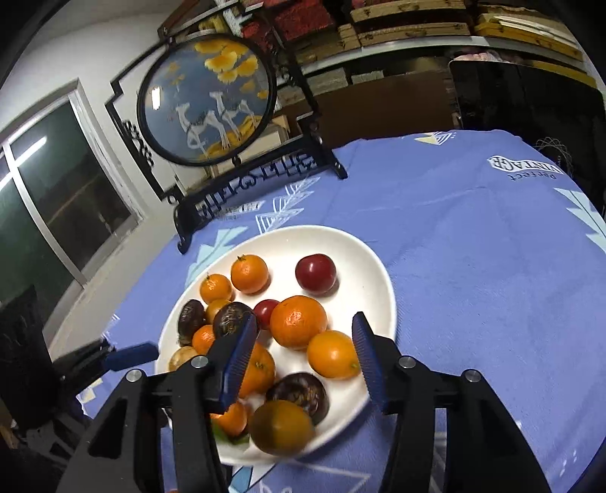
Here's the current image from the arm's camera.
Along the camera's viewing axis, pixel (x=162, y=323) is twelve inches out.
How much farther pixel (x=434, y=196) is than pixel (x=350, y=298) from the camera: three inches.
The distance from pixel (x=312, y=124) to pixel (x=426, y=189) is eleven inches.
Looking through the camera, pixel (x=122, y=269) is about forty-one inches away.
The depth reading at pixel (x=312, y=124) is seventeen inches.
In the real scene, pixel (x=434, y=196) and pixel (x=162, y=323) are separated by eighteen inches, point to point.
